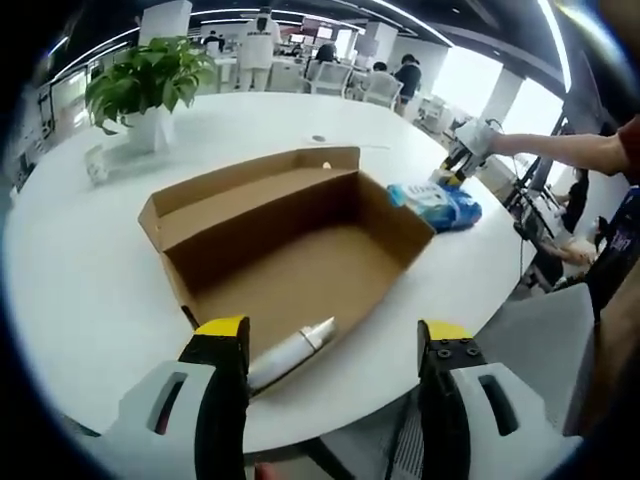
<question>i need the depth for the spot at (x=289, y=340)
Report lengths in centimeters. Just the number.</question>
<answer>19.5</answer>
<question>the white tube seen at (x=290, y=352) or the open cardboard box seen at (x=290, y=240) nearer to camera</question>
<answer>white tube</answer>
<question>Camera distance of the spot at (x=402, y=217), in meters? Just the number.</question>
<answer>0.294</answer>
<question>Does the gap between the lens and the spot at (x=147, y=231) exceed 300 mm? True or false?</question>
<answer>False.</answer>
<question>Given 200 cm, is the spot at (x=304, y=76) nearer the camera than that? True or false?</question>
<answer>False.</answer>
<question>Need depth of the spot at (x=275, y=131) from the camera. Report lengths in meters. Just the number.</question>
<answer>0.545</answer>
